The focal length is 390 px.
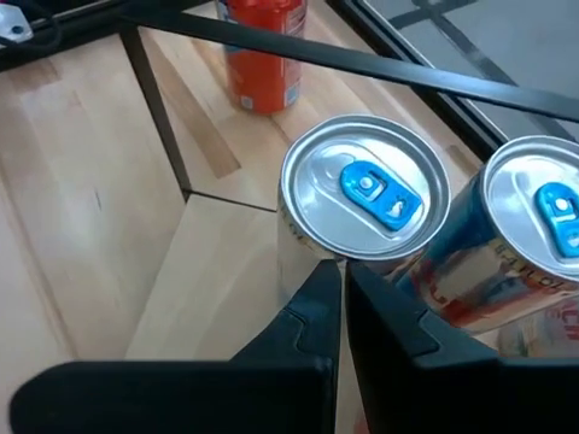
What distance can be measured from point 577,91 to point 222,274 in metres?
1.876

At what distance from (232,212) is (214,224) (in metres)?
0.014

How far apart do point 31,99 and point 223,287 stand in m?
0.267

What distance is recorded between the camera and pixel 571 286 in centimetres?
11.0

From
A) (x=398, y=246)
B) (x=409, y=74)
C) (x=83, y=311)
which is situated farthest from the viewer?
(x=83, y=311)

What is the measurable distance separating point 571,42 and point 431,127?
1.881 metres

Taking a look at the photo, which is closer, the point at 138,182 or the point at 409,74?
the point at 409,74

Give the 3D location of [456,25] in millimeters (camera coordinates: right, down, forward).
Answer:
(750, -859, 1706)

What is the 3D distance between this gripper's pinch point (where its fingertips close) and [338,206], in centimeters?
2.2

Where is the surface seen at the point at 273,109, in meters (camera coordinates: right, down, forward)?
(-0.014, -0.095, 0.346)

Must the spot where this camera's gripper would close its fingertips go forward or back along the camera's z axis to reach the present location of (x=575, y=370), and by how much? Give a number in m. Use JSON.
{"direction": "back", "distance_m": 0.075}

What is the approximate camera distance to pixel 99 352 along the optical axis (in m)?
0.265

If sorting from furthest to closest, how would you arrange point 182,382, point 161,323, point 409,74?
point 161,323, point 409,74, point 182,382

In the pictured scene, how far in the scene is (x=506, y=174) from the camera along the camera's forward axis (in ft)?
0.400

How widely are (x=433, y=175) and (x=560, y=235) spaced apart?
0.041m

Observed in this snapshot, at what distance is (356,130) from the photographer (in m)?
0.127

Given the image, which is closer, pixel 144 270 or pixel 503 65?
pixel 144 270

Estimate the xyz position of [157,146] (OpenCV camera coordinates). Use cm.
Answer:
(-11.2, -6.0, 34.0)

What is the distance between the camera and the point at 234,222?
25.9 centimetres

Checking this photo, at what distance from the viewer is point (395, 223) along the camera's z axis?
0.370 feet

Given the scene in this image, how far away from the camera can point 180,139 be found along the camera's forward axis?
1.128 feet

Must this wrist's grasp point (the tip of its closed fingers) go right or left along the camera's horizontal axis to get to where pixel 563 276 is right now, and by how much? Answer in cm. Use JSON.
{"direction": "right", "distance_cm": 6.2}

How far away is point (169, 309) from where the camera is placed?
0.233m

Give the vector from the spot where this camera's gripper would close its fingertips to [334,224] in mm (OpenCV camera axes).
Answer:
(-4, -16, 4)

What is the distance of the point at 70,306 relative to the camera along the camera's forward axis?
278 mm

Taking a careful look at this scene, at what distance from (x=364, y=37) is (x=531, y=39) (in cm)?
173.5

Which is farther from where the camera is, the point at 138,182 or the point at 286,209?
the point at 138,182
